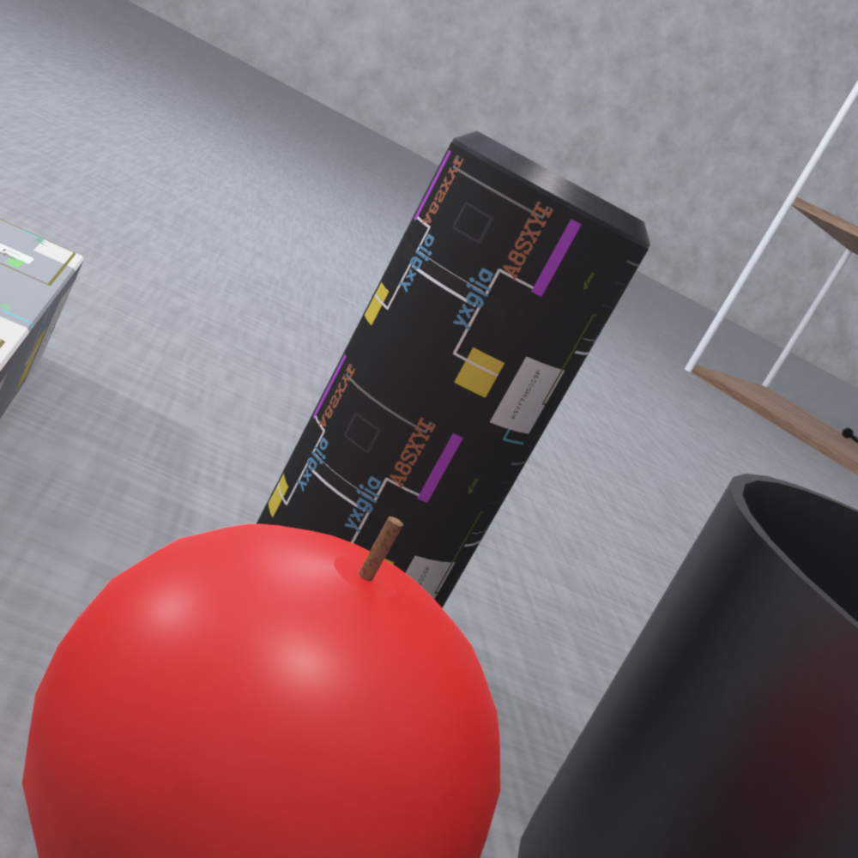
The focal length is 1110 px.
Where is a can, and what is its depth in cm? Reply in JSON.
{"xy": [459, 360], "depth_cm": 24.8}
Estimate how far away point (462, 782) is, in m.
0.16
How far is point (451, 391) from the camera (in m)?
0.25
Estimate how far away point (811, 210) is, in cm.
131.7
